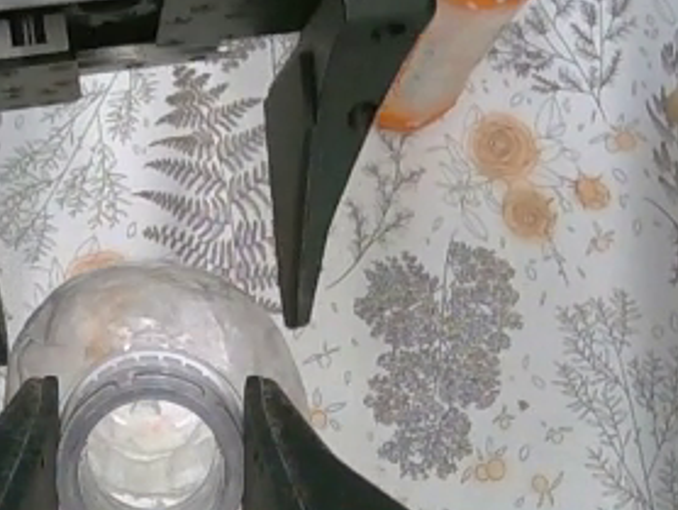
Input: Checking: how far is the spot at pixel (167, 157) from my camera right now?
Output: Approx. 20.9 inches
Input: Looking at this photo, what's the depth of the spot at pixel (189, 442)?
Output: Approx. 6.2 inches
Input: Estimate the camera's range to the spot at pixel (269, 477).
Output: Approx. 4.1 inches
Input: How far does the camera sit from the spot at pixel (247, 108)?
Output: Approx. 21.5 inches
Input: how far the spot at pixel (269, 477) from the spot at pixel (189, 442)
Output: Approx. 2.2 inches
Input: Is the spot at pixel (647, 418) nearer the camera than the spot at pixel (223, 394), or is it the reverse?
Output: The spot at pixel (223, 394)
